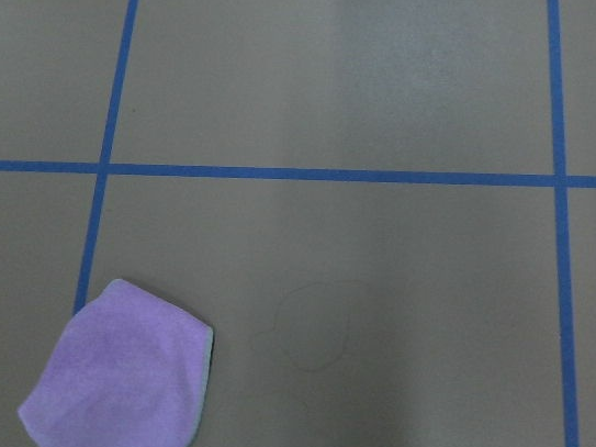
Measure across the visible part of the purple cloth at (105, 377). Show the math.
True size ~ 13.4 cm
Edge pixels: (55, 348), (196, 429)
Apparent size = sqrt((196 - 55)**2 + (429 - 348)**2) = 163 px
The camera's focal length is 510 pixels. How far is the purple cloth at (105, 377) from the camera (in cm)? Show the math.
Distance from the camera = focal length * true size / apparent size = 510 * 13.4 / 163 = 41.9 cm
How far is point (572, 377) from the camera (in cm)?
38.4
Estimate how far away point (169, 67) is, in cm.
48.3
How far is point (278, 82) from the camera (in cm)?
46.7
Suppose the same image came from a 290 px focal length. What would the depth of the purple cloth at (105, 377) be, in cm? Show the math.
Distance from the camera = focal length * true size / apparent size = 290 * 13.4 / 163 = 23.8 cm
